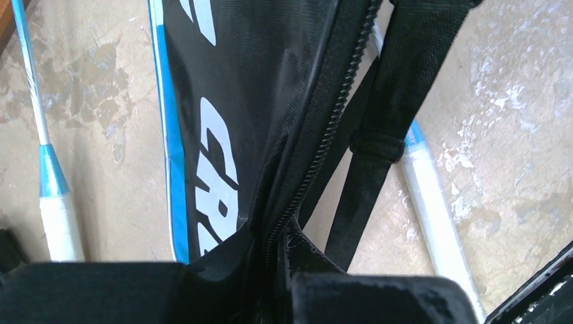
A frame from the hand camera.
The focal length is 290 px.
Prompt: What is the true 3D distance from pixel (81, 187) to pixel (136, 78) (inches)?
Response: 5.1 in

Prompt: What is the true 3D distance from pixel (514, 185) to pixel (197, 229) (inches)?
Response: 11.1 in

Prompt: What is the true 3D distance from pixel (56, 100) to pixel (328, 36) (inches)?
Response: 12.9 in

